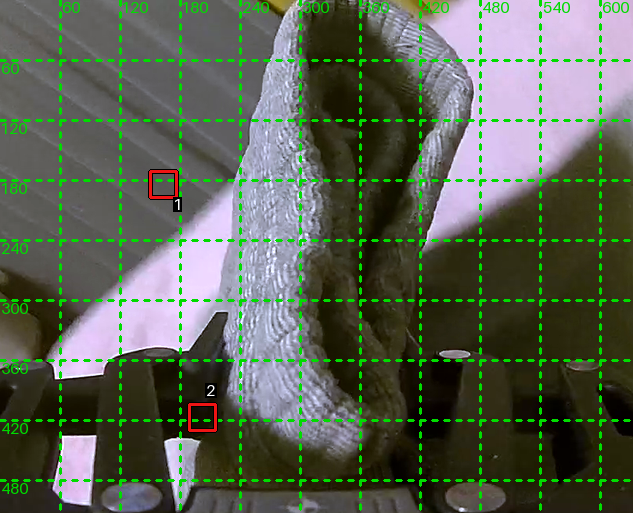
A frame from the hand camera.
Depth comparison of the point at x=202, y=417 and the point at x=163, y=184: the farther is the point at x=163, y=184.
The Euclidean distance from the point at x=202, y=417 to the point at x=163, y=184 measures 1.41 meters.
